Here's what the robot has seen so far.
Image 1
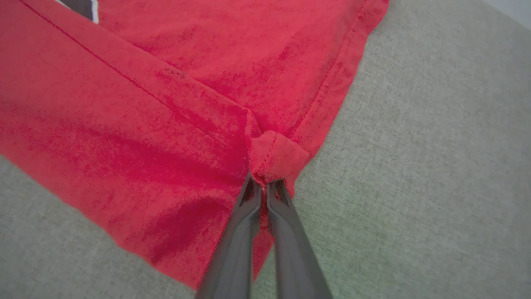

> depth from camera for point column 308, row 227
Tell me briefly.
Roughly 4.2 in from the viewpoint.
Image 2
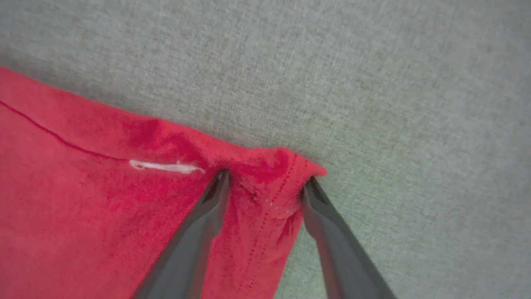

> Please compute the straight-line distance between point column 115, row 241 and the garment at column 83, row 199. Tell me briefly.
Around 1.0 in.
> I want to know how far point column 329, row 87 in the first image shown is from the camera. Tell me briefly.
About 4.7 in.
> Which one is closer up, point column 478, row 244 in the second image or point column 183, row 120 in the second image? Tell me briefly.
Point column 183, row 120 in the second image is closest.
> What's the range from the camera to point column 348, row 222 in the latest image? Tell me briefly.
About 3.9 in.
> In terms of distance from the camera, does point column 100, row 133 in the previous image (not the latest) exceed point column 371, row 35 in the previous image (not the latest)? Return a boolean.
false
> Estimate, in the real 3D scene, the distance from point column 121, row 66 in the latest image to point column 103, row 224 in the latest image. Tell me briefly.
I'd say 2.8 in.
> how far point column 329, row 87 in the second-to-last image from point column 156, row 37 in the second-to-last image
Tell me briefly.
4.0 in or so.
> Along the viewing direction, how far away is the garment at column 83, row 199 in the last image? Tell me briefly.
It's roughly 3.5 in from the lens.
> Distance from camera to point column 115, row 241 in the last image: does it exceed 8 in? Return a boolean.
false
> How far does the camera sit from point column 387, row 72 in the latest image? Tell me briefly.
About 3.4 in from the camera.
